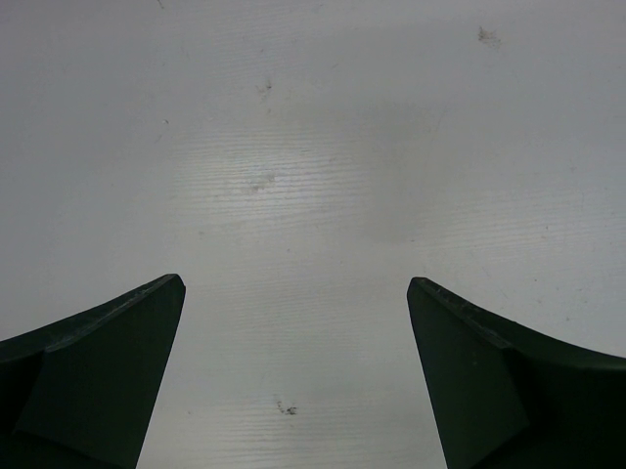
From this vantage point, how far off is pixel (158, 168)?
13.1 in

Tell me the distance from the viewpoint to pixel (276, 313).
12.4 in

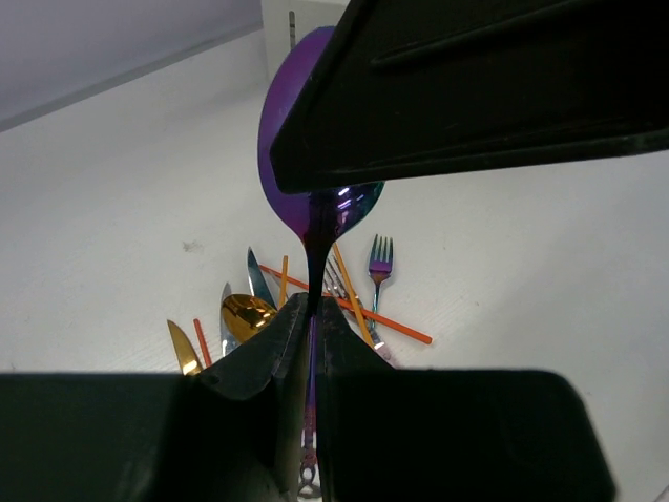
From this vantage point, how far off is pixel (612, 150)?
2.5 in

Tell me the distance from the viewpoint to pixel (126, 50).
20.9 in

